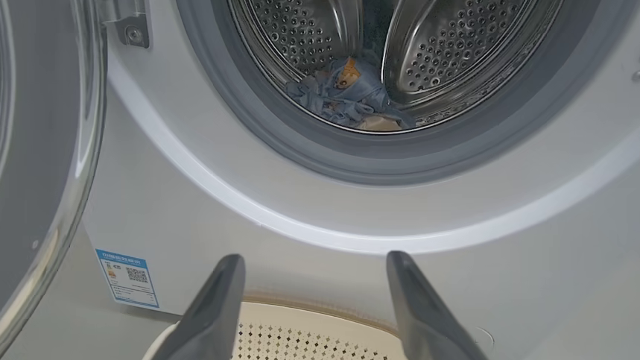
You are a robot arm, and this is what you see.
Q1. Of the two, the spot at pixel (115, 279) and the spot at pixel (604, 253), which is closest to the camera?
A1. The spot at pixel (604, 253) is closer to the camera.

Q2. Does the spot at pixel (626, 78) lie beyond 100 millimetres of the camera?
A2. yes

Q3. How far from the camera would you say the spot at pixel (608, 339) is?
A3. Depth: 574 millimetres.

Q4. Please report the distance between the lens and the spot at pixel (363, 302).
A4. Depth: 390 millimetres.

